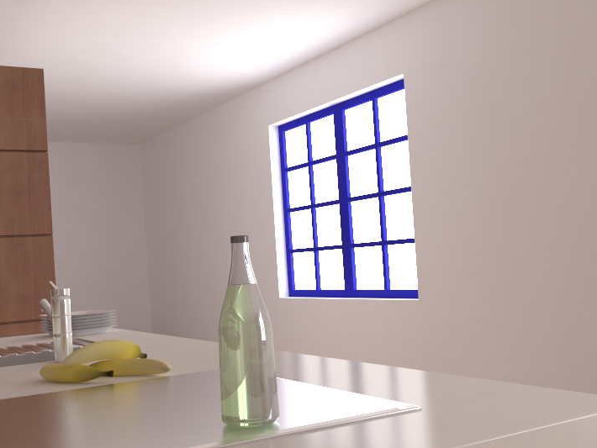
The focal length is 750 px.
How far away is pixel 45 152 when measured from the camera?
3552 mm

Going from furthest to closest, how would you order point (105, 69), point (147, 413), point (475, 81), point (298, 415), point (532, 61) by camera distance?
point (105, 69) → point (475, 81) → point (532, 61) → point (147, 413) → point (298, 415)

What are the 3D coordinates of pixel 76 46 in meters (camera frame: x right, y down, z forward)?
(-1.45, -1.16, 4.88)

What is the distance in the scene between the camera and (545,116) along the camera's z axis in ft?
12.7

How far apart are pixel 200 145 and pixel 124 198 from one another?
1707 millimetres

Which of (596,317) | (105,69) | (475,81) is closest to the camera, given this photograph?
(596,317)

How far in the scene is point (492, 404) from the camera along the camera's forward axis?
962mm

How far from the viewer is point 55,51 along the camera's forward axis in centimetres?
495

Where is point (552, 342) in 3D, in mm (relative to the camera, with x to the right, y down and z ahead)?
(1297, 606, 3844)

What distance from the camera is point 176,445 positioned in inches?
31.9

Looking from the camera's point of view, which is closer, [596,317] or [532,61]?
[596,317]

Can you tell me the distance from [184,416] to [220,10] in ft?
12.4

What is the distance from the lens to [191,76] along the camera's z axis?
5.84 m

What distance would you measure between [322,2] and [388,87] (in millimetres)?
882

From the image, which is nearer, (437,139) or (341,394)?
(341,394)

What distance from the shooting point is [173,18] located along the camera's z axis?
176 inches

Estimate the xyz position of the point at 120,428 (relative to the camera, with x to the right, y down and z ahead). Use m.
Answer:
(-0.22, 0.26, 0.92)

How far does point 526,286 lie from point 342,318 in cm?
171

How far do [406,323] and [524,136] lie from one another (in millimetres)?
1455

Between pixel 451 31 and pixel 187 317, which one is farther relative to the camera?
pixel 187 317

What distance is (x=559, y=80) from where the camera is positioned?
3782 mm

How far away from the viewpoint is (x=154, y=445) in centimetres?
81

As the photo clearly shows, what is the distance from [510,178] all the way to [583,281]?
69cm
